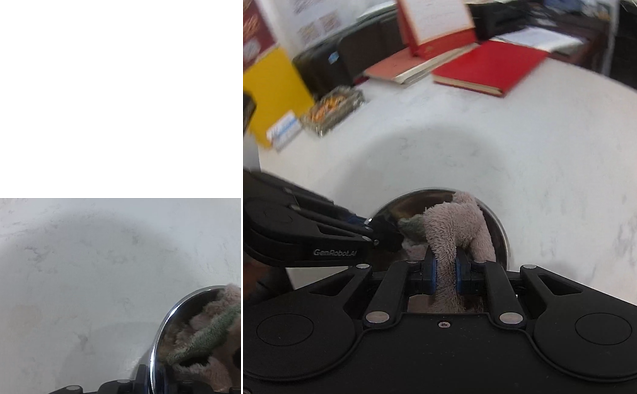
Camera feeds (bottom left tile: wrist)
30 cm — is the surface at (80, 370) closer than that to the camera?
Yep.
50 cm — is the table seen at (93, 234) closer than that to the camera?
Yep.
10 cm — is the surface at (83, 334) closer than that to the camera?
Nope.
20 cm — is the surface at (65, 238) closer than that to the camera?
Nope.
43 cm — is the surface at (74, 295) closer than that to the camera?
Yep.
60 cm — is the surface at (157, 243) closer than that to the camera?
Yep.
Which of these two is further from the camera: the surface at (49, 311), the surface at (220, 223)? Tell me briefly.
The surface at (220, 223) is the more distant one.
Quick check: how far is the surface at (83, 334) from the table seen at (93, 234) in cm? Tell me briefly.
Looks like 12.1 cm.
